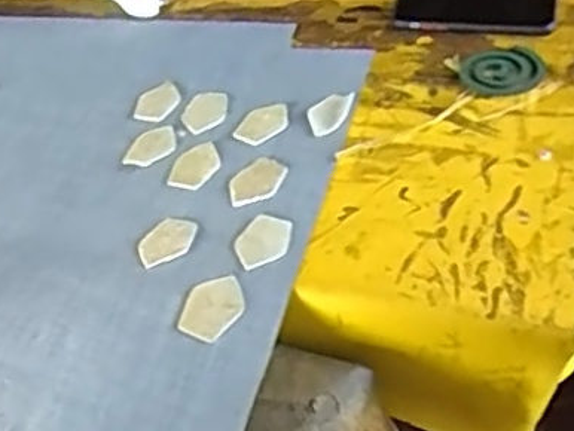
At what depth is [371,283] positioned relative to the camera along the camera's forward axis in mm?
611

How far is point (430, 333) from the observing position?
23.55 inches

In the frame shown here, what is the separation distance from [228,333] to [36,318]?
0.14m

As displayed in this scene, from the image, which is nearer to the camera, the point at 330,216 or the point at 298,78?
the point at 330,216

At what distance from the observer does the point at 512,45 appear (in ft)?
2.67

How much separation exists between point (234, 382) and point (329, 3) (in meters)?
0.49

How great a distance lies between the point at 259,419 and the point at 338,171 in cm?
23.5

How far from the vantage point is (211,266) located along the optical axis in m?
0.64

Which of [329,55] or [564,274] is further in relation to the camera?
[329,55]

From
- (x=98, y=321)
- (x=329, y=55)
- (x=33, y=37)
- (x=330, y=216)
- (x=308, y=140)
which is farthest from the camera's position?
(x=33, y=37)

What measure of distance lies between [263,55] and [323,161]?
179mm

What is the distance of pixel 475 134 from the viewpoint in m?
0.73

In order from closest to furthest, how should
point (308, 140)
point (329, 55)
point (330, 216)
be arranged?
point (330, 216) < point (308, 140) < point (329, 55)

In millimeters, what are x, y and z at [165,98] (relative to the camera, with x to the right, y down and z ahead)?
(-115, -110, 812)

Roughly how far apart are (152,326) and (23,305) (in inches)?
3.75

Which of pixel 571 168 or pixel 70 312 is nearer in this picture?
pixel 70 312

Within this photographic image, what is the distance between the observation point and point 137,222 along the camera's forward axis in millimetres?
682

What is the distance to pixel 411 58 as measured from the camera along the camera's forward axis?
0.82 m

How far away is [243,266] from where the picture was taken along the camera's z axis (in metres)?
0.63

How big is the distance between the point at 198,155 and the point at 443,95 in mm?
223

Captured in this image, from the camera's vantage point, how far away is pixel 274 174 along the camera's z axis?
2.315 ft

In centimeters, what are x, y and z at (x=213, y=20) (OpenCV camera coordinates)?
(-8.0, -21.2, 93.3)

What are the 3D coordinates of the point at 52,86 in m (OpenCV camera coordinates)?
(-0.233, -0.128, 0.848)
